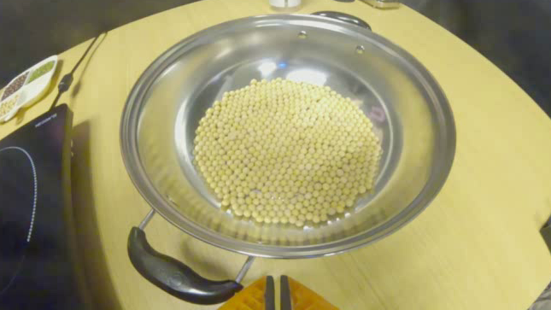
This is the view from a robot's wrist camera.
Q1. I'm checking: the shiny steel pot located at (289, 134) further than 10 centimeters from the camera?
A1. yes

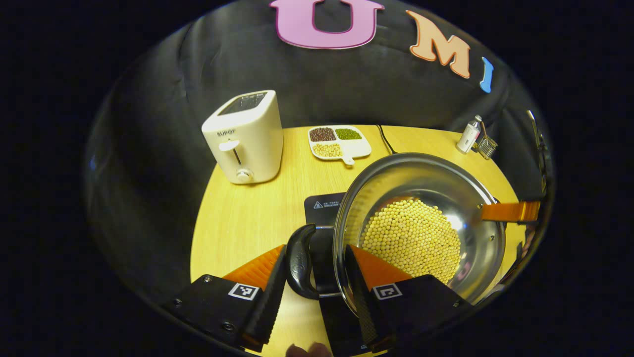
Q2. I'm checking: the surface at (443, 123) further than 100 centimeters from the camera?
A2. no

